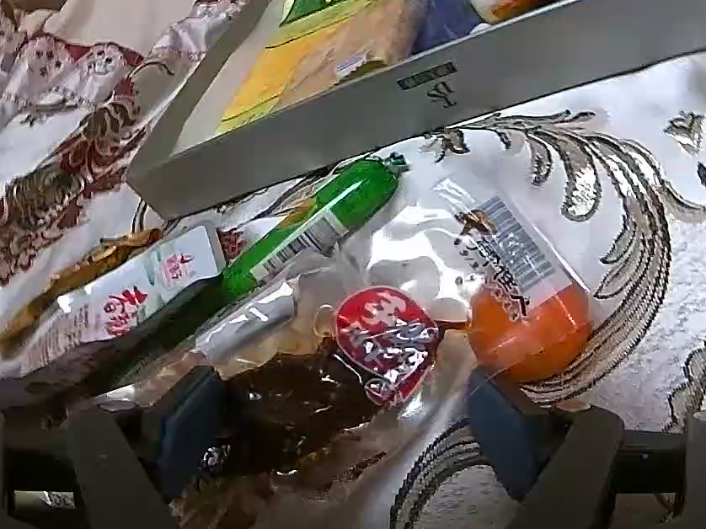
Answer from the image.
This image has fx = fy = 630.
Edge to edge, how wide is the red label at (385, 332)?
0.03 m

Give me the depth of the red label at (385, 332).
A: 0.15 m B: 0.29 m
A: 0.15 m

